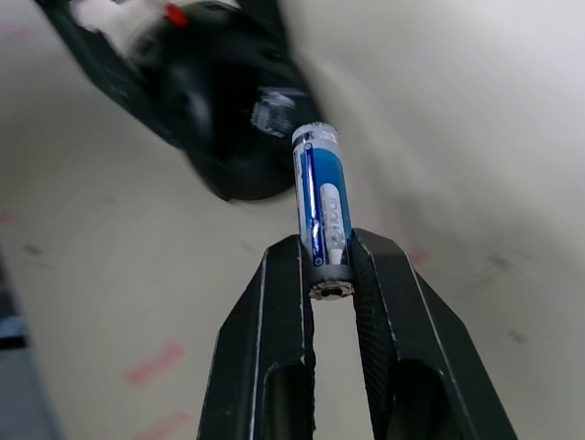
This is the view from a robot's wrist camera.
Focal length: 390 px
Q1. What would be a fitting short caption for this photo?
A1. Battery held in a black gripper

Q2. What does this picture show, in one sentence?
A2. A close-up of a black gripper pinching a small blue and silver battery above a pale, marked surface, with a blurry black object behind.

Q3. which is nearer, the spot at pixel (387, 326) or the spot at pixel (415, 157)
A3. spot at pixel (387, 326)

Q4. Which would the camera see as farther away: the spot at pixel (476, 360) or the spot at pixel (361, 265)?
A4. spot at pixel (361, 265)

Q5. depth from camera for the battery @ (321, 206)
Measure in cm. Number only.
A5. 10.0

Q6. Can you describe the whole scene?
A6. Two black gripper jaws come up from the bottom of the view and hold a small blue and silver cylindrical battery. Behind it is a blurry pale surface with some reddish and dark marks. A dark, rounded object with a bit of red on it is out of focus near the top left.

Q7. Compare the spot at pixel (145, 357) with the spot at pixel (365, 114): which one is closer to the camera?
A7. spot at pixel (145, 357)

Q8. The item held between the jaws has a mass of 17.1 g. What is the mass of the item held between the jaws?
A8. 17.1 g

